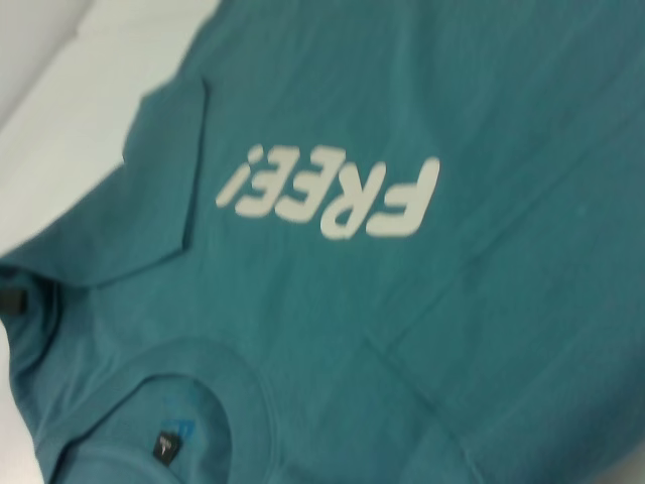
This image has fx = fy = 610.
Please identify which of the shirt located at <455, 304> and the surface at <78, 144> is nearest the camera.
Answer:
shirt located at <455, 304>
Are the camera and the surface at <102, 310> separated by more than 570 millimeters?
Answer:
no
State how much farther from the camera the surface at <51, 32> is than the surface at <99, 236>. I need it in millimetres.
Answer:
348
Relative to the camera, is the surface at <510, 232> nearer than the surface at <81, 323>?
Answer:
yes
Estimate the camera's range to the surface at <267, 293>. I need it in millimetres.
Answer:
358
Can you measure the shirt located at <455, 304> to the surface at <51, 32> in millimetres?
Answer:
782
